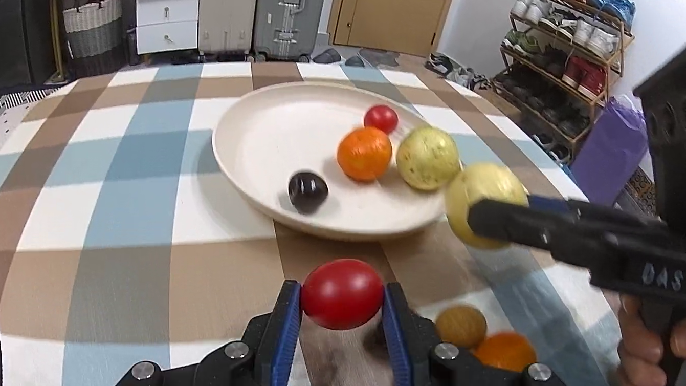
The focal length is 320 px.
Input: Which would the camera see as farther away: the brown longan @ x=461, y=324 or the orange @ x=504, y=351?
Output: The brown longan.
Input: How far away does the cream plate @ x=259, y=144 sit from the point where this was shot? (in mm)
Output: Close to 247 mm.
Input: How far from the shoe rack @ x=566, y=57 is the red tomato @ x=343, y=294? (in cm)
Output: Estimated: 173.6 cm.
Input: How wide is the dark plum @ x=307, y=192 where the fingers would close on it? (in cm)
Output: 2.6 cm wide.
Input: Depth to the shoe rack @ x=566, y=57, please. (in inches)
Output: Depth: 45.4 in.
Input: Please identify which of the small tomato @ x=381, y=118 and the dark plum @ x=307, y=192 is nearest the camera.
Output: The dark plum is nearer.
